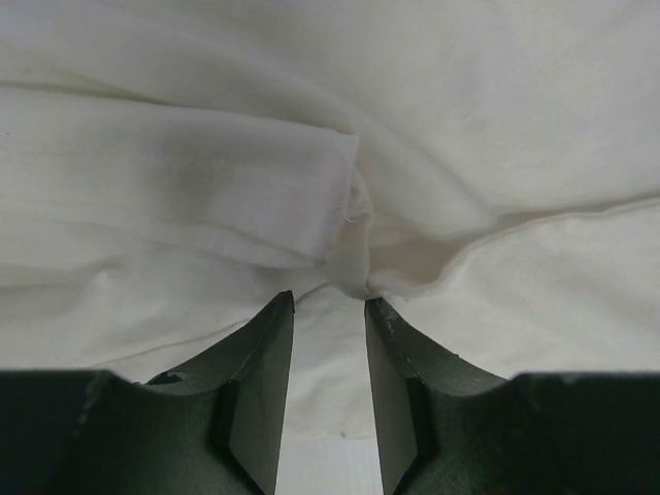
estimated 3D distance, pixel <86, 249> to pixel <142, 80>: 6 cm
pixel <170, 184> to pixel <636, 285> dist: 18 cm
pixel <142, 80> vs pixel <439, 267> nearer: Pixel <142, 80>
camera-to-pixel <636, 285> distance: 15 cm
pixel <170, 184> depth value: 13 cm
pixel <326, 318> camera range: 16 cm
